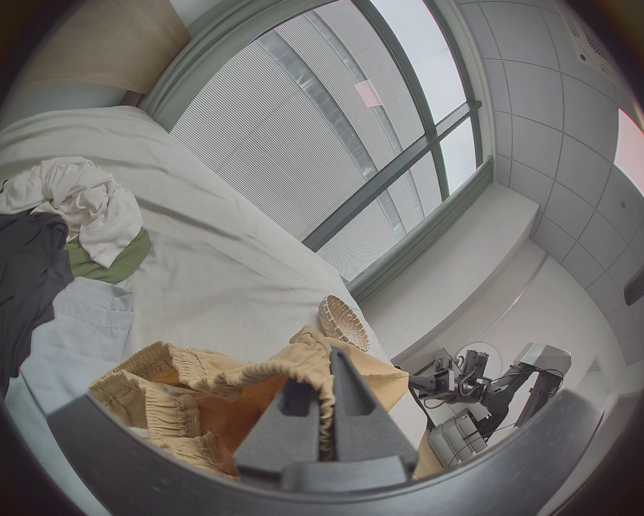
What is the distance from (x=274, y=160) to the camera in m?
1.069

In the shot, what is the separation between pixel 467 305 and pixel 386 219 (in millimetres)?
1490

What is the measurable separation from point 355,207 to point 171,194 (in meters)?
1.275

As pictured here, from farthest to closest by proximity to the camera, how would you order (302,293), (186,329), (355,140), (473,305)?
1. (473,305)
2. (355,140)
3. (302,293)
4. (186,329)

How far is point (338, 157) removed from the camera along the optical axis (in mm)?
1228

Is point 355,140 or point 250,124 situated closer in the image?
point 250,124

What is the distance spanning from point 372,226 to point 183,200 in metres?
1.499

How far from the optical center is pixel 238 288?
1.400 feet

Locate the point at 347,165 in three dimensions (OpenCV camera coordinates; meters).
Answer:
(0.212, -0.740, 1.294)

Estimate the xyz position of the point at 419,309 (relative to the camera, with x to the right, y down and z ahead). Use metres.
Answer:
(1.103, 0.578, 1.739)

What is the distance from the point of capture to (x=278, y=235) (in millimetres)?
1015

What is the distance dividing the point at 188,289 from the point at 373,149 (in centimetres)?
154.4

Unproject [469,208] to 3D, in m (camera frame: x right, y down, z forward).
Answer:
(1.973, -0.654, 1.835)

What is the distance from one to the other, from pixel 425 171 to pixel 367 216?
0.805m

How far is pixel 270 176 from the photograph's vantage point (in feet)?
3.698

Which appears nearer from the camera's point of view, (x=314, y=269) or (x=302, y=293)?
(x=302, y=293)

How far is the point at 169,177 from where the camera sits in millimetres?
445

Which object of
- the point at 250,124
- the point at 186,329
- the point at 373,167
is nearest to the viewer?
the point at 186,329

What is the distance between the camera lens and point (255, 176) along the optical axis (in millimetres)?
1085

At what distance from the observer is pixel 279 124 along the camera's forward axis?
93.5 cm

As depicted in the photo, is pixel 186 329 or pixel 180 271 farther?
pixel 180 271

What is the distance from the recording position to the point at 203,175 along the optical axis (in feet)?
2.262

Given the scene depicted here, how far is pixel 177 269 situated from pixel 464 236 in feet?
8.348
